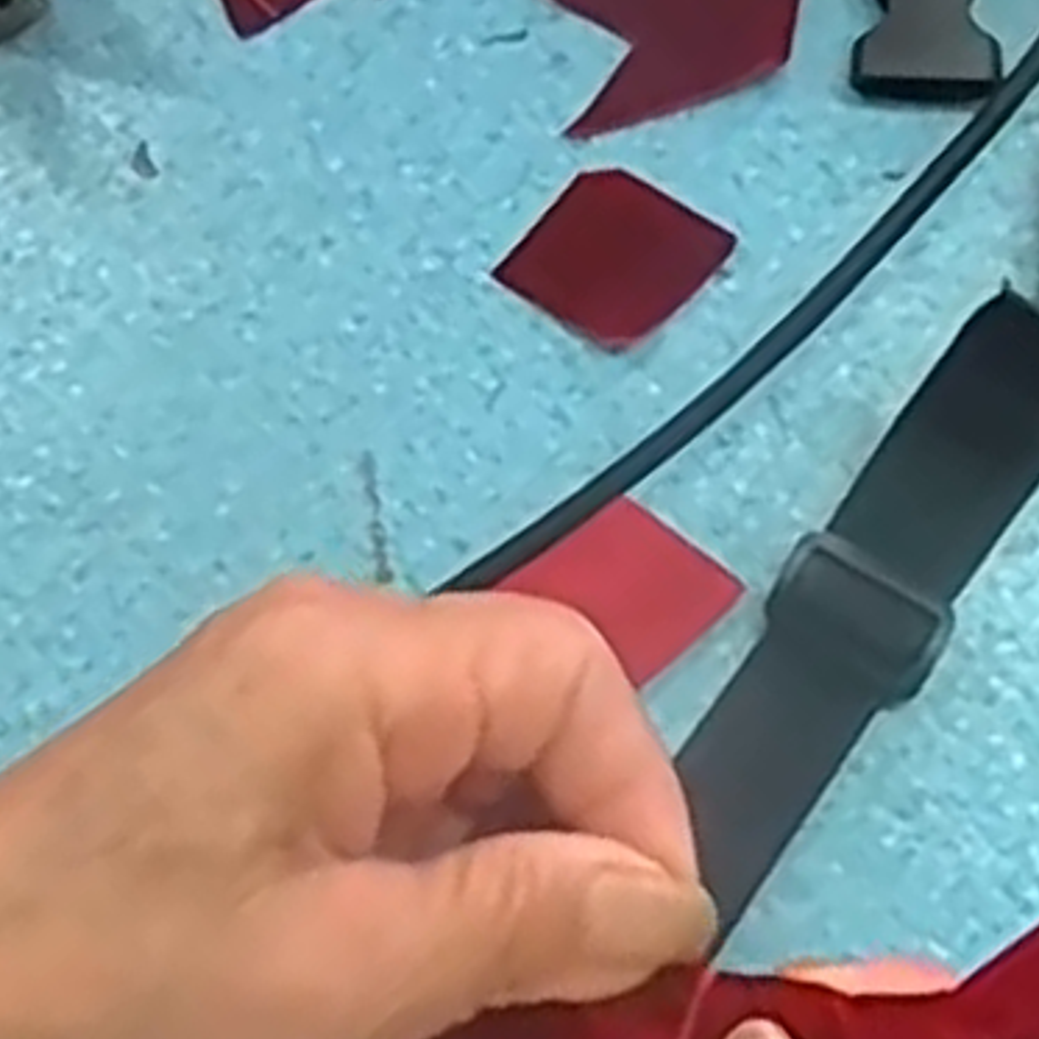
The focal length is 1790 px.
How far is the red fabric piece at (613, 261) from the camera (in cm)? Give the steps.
Opposite edges: (546, 210), (686, 305)
Real size ≈ 3.3 cm
Size in the image = √((686 - 546)² + (305 - 210)²) = 169 px
Depth = focal length · real size / size in the image = 1790 · 3.3 / 169 = 35.0 cm
